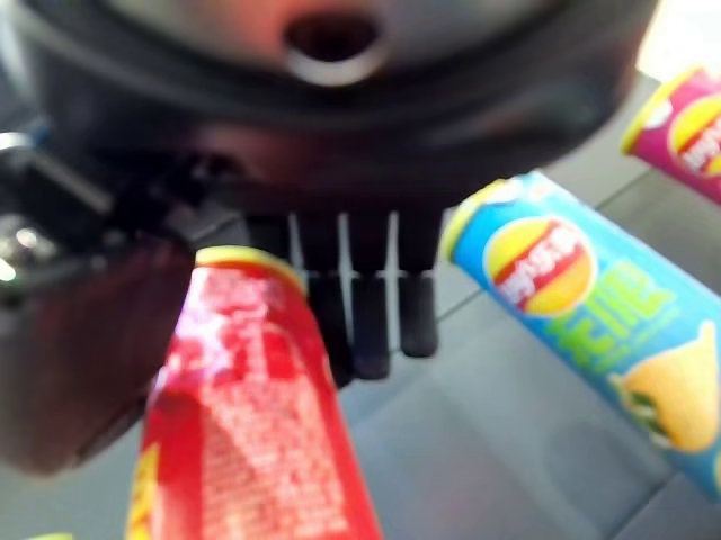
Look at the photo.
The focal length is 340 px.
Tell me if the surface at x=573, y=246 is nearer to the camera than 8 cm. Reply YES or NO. NO
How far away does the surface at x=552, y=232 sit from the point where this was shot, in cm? Roughly 15.9 cm.
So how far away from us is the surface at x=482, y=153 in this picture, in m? The camera is 0.056 m from the surface at x=482, y=153.
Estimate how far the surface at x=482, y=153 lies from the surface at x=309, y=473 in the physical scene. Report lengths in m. That's roughly 0.071 m.
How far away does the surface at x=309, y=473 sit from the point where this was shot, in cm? Around 7.2 cm.
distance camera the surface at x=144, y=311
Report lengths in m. Roughly 0.064 m from the viewpoint.
